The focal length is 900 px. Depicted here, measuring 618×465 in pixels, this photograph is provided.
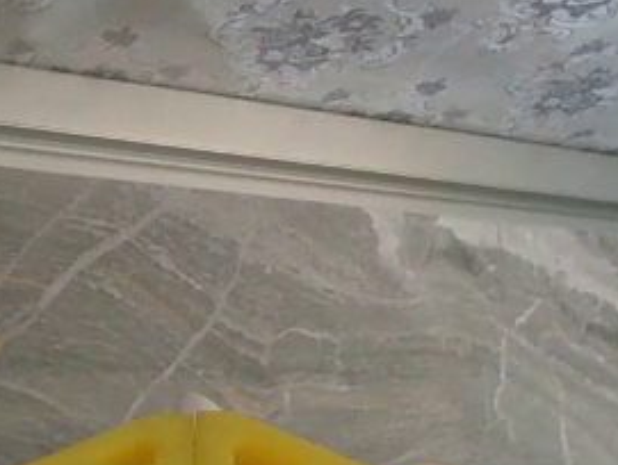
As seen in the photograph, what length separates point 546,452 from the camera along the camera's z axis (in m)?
0.33

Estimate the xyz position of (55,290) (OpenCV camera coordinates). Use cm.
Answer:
(-7.4, 1.7, 25.7)

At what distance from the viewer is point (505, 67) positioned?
30.9 cm

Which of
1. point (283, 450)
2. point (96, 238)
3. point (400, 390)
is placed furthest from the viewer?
point (400, 390)

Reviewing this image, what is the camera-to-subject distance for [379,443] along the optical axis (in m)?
0.30

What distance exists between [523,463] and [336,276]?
0.297ft

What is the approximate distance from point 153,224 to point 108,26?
0.206ft

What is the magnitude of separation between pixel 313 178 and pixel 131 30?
90 millimetres

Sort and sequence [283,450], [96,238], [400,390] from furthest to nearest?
[400,390]
[96,238]
[283,450]

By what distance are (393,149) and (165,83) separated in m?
0.10

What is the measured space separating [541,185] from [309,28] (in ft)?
0.47

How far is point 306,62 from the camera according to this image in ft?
0.97

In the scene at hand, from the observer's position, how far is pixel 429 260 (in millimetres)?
325

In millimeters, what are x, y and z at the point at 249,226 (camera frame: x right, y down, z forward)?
(-20, -2, 293)

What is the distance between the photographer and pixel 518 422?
1.074ft

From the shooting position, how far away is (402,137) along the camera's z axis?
0.35 m

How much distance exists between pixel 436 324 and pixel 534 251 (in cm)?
5.5

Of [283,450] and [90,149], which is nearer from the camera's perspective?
[283,450]

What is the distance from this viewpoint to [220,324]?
0.28m

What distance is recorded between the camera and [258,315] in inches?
11.33

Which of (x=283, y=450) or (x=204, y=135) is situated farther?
(x=204, y=135)

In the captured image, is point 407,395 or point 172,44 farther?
point 407,395

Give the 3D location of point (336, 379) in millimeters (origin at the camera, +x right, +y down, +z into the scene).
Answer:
(8, 46, 296)
